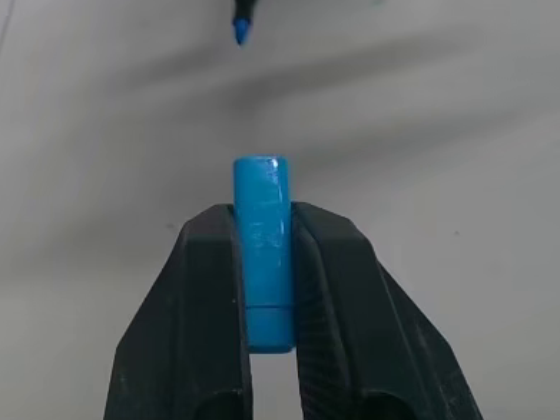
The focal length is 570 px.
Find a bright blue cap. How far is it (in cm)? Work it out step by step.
Location: (259, 175)
Endpoints: (260, 156), (270, 352)
Size in the image = √((270 - 260)² + (352 - 156)²) = 196 px
True size ≈ 3.3 cm
Depth = focal length · true size / size in the image = 570 · 3.3 / 196 = 9.6 cm
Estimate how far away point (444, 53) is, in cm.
19.5
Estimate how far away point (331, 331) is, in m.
0.067
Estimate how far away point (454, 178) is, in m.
0.171
